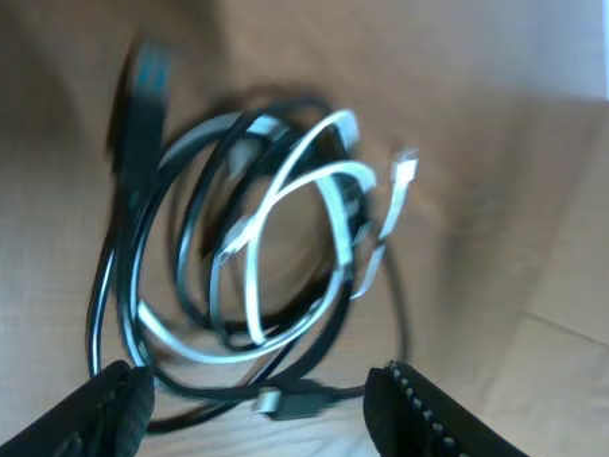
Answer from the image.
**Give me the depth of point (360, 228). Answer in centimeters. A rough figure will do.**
25 cm.

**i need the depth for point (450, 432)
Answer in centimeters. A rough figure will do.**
7 cm.

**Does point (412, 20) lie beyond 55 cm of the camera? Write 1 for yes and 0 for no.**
0

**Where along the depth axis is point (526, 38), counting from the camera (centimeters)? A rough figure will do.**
39 cm.

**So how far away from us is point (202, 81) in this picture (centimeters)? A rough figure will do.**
15 cm.

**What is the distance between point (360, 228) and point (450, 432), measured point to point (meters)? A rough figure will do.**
0.18 m.

